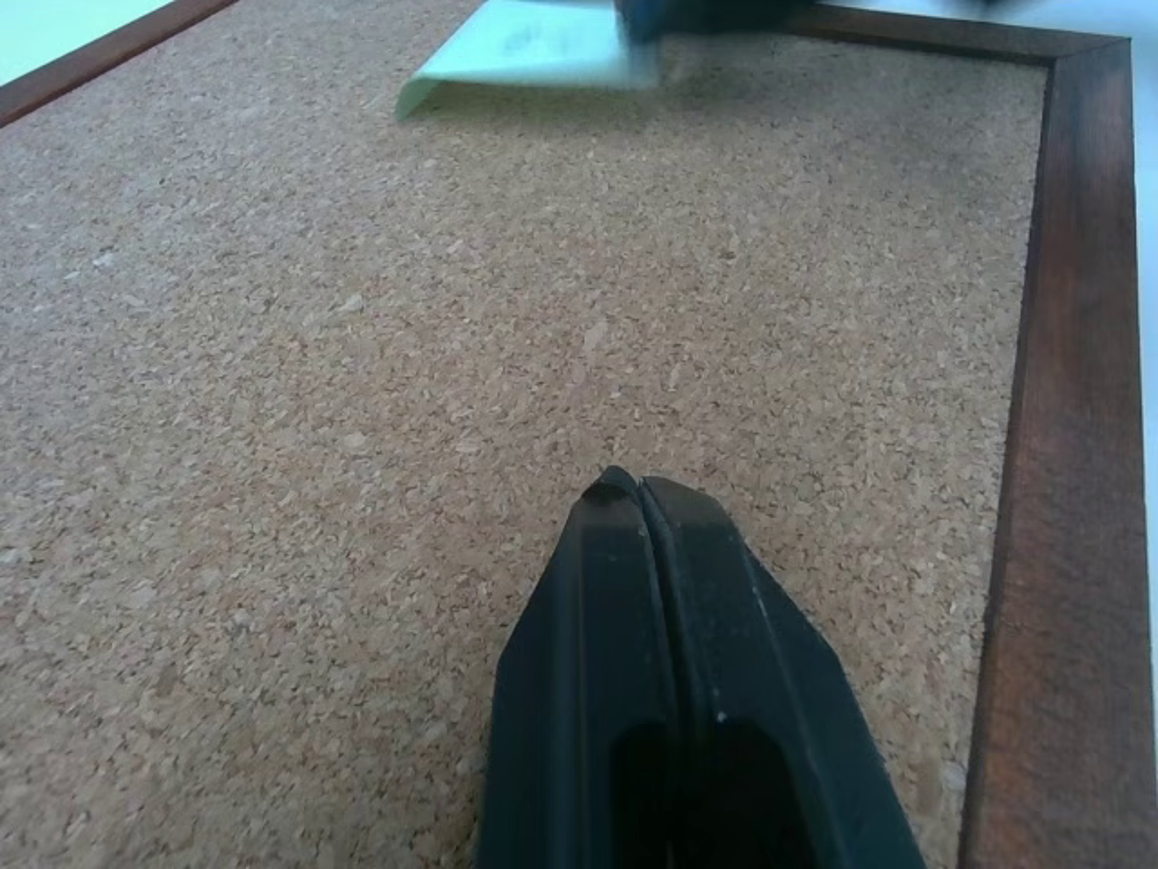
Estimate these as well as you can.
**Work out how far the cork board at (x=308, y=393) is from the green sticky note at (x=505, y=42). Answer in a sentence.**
Going straight from the cork board at (x=308, y=393) to the green sticky note at (x=505, y=42) covers 12.2 centimetres.

